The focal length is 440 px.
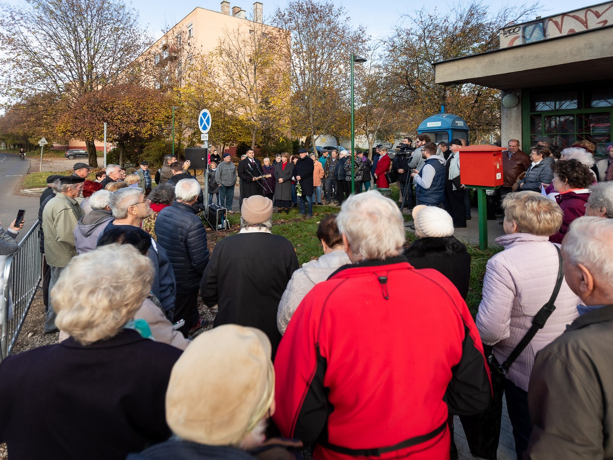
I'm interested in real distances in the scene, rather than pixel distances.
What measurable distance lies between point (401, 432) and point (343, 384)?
0.31m

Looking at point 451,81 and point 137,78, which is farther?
point 137,78

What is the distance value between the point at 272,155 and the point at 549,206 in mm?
33927

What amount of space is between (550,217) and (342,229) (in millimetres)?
1413

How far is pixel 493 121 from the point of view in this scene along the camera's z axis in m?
22.5

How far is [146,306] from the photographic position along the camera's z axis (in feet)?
7.69

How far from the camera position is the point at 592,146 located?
22.6 ft

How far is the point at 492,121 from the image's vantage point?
22445 millimetres

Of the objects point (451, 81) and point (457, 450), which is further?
point (451, 81)

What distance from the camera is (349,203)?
80.9 inches

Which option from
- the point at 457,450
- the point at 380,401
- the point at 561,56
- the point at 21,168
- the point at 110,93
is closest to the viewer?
the point at 380,401

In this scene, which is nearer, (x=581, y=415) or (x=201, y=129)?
(x=581, y=415)

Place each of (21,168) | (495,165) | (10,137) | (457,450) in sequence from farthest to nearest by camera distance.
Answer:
(10,137) → (21,168) → (495,165) → (457,450)

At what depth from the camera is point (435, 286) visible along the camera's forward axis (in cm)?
185

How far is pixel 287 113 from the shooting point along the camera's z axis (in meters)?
27.8

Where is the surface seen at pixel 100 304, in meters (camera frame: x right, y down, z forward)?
(-0.76, 0.27, 1.62)

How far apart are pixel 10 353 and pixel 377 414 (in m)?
4.20

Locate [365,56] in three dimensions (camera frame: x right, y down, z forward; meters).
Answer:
(3.45, -10.07, 25.68)

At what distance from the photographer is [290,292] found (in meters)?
2.64

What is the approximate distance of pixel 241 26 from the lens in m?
36.7

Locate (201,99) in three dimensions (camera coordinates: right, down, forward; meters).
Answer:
(-6.96, -8.68, 29.41)

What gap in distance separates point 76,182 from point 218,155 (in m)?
9.22

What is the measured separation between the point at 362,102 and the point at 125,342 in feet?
84.4
